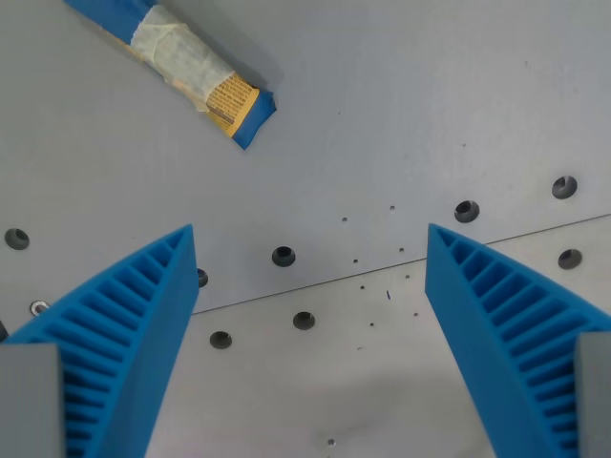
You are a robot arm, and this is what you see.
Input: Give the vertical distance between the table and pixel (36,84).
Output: Its height is 0.0 cm.
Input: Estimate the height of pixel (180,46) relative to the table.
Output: Its height is 3.2 cm.
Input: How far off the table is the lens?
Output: The camera is at 39.0 cm.
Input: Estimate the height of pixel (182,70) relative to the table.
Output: Its height is 3.2 cm.
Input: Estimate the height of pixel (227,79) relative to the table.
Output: Its height is 2.9 cm.
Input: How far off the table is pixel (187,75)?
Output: Its height is 3.2 cm.
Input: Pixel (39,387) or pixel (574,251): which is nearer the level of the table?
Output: It's pixel (574,251).
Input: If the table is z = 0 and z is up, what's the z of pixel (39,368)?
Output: It's 31.7 cm up.
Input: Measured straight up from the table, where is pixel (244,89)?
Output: It's 2.7 cm up.
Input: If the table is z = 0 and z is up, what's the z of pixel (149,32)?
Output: It's 3.2 cm up.
